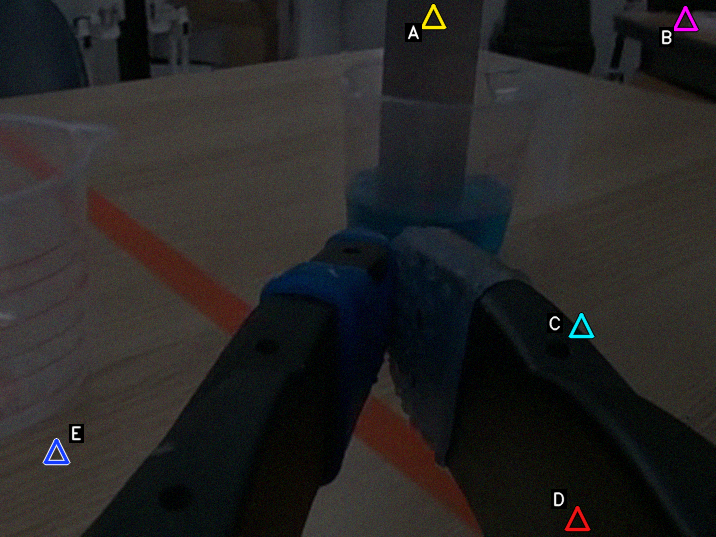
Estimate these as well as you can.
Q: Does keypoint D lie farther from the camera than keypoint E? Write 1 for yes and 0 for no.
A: 0
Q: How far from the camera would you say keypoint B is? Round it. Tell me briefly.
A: About 108 cm.
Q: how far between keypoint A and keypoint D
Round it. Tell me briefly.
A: ~26 cm
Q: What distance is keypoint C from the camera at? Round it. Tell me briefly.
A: About 33 cm from the camera.
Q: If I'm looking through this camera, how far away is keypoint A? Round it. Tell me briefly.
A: The depth is 32 cm.
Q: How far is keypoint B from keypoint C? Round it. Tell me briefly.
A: Approximately 91 cm.
